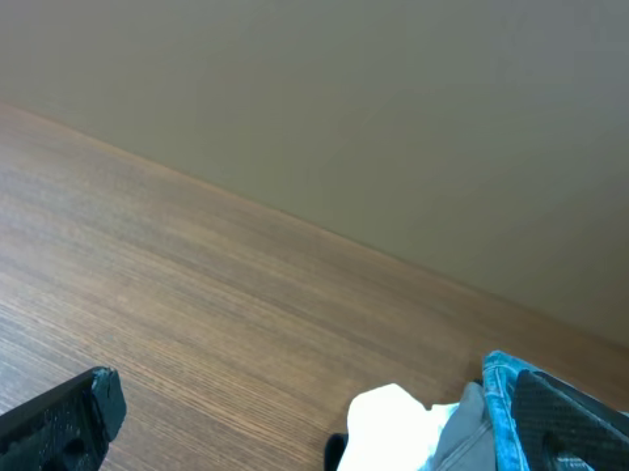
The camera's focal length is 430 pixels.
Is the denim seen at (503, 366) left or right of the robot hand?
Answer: right
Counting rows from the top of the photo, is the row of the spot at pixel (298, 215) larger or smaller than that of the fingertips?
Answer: smaller
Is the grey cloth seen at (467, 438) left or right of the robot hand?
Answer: right
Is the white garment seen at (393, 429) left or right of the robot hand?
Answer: right
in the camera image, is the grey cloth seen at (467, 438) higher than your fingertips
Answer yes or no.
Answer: no
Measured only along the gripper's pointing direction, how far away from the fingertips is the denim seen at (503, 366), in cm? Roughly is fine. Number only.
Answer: 25
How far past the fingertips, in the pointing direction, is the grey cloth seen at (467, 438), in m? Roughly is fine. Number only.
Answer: 0.15
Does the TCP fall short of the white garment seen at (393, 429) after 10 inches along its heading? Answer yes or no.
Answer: no
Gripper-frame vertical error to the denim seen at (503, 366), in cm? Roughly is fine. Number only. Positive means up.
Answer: -21
